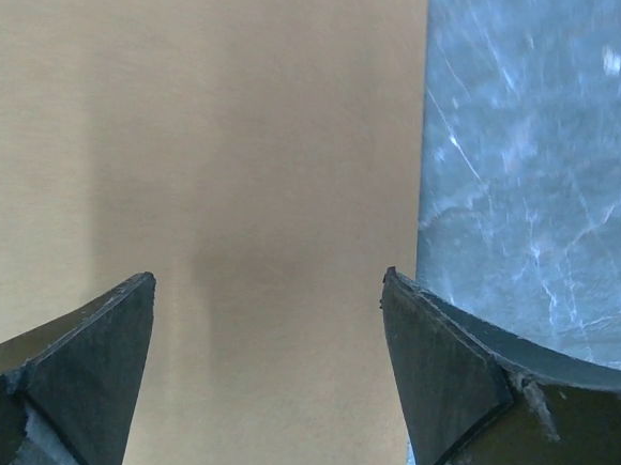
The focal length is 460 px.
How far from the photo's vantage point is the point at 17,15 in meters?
0.187

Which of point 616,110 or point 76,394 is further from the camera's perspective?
point 616,110

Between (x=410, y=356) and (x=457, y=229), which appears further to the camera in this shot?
(x=457, y=229)

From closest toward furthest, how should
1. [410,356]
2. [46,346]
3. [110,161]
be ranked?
1. [46,346]
2. [410,356]
3. [110,161]

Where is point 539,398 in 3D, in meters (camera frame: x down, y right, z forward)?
(0.022, 0.031, 0.065)

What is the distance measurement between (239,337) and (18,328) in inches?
3.67

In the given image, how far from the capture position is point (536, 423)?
0.065 metres

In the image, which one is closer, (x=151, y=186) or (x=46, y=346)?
(x=46, y=346)

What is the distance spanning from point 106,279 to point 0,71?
3.92 inches

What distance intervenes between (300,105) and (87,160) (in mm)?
97

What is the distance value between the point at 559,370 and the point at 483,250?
0.459 feet

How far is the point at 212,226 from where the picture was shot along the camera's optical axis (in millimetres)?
204

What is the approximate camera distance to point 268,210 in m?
0.208

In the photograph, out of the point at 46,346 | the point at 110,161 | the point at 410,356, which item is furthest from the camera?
the point at 110,161

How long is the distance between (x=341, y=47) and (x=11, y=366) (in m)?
0.183

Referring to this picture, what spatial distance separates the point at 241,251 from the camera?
207mm

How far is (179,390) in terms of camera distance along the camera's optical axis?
20.2 cm

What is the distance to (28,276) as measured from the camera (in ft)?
0.610

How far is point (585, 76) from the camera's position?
0.204m

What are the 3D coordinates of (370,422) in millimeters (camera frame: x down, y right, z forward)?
(87, 27, 214)

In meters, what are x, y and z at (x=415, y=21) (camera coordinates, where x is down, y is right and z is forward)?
(-0.093, 0.046, 0.206)

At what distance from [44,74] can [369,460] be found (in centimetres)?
22.5

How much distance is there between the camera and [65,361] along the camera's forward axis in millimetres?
81
